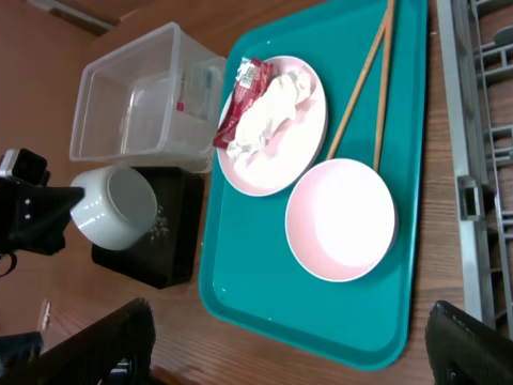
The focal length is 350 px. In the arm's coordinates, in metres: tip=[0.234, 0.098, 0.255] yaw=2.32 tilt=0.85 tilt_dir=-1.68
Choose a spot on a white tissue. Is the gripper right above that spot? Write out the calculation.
White tissue: pixel (271, 107)
Going straight down, the gripper lands at: (467, 274)
Gap right in the picture ≈ -0.209 m
Gap up in the picture ≈ 0.201 m
Picture right, in the arm's axes = (cos(yaw), sin(yaw)) = (cos(2.32), sin(2.32)) = (-0.681, 0.732)
Picture up, in the arm's axes = (-sin(yaw), cos(yaw)) = (-0.732, -0.681)
Move = gap right × picture right + gap up × picture up = -0.209 × (-0.681, 0.732) + 0.201 × (-0.732, -0.681) = (-0.005, -0.290) m
Goal = tip + move = (0.234, 0.098) + (-0.005, -0.290) = (0.229, -0.192) m
Distance to move = √((-0.005)² + (-0.290)²) = 0.290 m
Lined up (within 0.02 m)? 0.290 ≥ 0.02, so no
